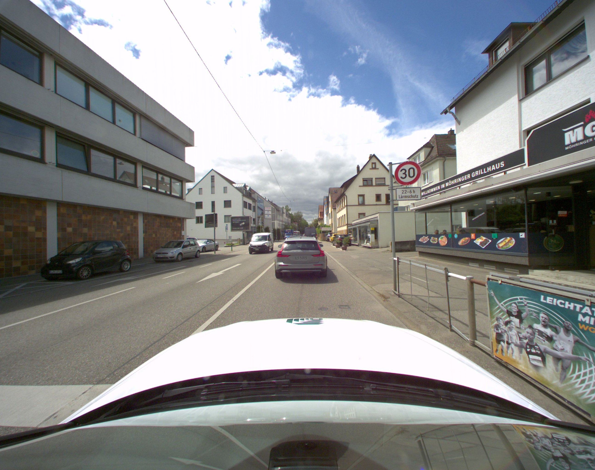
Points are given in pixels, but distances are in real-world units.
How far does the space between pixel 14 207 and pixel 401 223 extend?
23122mm

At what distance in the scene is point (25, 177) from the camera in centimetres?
965

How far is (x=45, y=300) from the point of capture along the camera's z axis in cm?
598

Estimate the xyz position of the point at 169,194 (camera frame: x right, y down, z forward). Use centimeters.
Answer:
(-1157, -342, 1957)

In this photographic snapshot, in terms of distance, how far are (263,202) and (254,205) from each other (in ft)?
8.61

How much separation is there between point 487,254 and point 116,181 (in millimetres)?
20365

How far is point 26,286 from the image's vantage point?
7884 millimetres

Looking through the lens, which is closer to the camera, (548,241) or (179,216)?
(548,241)

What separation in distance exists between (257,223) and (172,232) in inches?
1508

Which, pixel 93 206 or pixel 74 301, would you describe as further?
pixel 93 206

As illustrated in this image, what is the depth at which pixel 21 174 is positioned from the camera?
952 cm

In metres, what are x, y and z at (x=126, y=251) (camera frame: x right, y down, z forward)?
(-8.54, 0.88, 10.87)

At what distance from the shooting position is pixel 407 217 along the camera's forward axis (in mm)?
19152

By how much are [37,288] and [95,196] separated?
6975 millimetres

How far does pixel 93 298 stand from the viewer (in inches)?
232

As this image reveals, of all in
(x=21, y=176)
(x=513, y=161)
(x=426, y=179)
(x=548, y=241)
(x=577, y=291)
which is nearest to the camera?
(x=577, y=291)

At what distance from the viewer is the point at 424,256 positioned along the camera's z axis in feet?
40.2

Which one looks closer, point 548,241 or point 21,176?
point 548,241

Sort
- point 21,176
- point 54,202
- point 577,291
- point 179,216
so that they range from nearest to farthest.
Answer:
point 577,291 < point 21,176 < point 54,202 < point 179,216

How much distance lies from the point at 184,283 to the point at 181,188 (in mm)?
16979

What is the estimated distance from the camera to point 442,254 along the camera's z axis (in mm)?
10630

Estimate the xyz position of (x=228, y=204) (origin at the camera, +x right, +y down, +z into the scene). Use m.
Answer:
(-15.90, -6.23, 48.73)

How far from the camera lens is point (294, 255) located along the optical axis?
7.33 metres
